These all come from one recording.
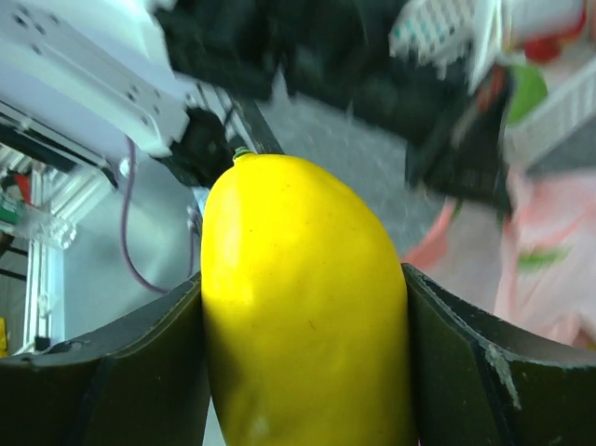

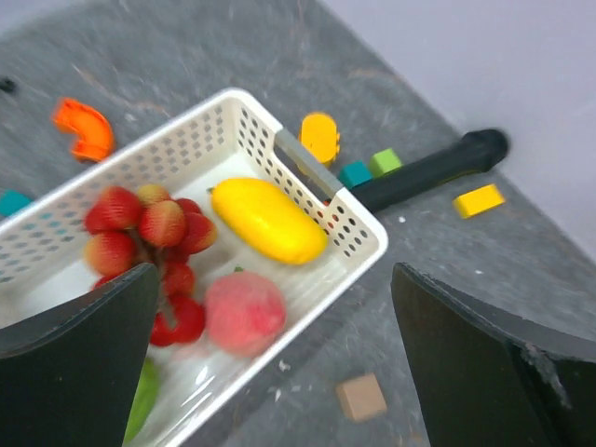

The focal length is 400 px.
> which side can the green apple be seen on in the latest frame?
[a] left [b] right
a
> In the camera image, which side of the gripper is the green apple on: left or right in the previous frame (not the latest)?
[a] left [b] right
b
